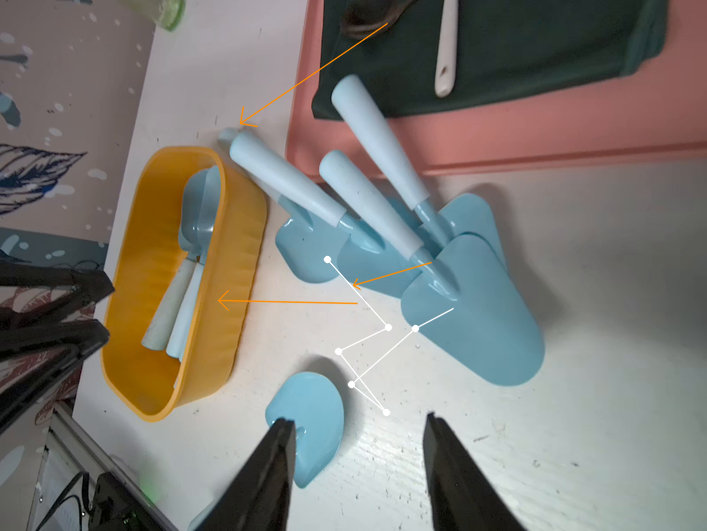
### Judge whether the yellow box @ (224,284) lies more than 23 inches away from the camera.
no

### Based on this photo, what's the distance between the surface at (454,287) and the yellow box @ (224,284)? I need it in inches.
8.0

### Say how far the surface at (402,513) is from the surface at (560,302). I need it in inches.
6.9

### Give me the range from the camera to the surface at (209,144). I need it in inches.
15.6

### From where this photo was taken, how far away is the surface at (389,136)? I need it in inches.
8.4

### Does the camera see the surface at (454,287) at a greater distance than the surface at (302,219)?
no

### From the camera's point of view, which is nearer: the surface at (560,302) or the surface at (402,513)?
surface at (560,302)

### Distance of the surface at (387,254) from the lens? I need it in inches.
9.6

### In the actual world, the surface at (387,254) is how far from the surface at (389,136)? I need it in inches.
3.3

